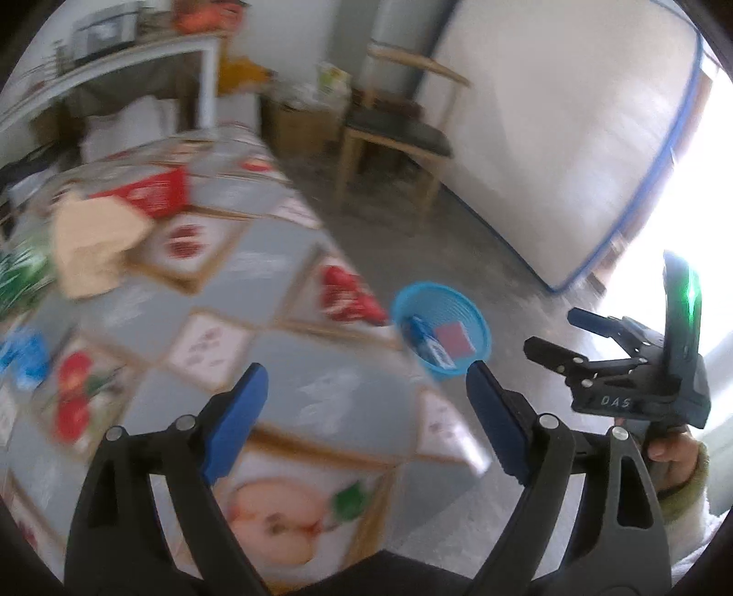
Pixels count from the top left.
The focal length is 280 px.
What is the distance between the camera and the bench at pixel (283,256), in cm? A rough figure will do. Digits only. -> 28
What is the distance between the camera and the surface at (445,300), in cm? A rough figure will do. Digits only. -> 71
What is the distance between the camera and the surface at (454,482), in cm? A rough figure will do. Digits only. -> 17
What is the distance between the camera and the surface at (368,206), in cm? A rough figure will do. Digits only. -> 126
